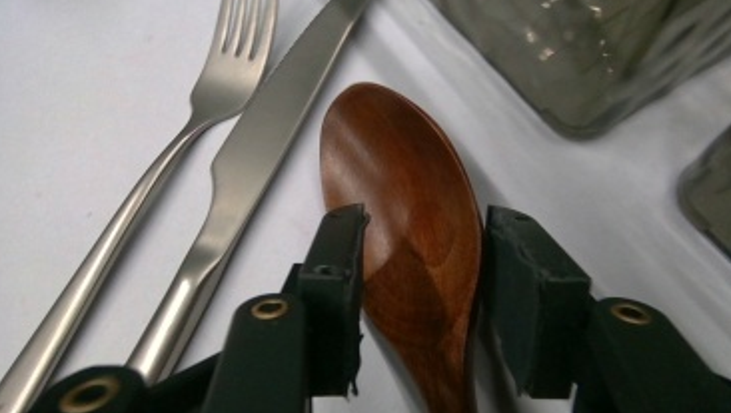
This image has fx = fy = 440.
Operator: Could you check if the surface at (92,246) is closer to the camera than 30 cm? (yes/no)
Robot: Yes
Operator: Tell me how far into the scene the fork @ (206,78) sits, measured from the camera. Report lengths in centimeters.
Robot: It's roughly 15.1 cm from the lens.
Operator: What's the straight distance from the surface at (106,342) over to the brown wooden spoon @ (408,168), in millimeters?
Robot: Best guess: 95 mm.
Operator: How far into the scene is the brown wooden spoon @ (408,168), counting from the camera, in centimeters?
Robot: Its depth is about 9.2 cm.
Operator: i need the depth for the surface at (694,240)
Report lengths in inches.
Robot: Depth: 4.1 in.
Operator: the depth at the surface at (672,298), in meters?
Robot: It's about 0.100 m away.
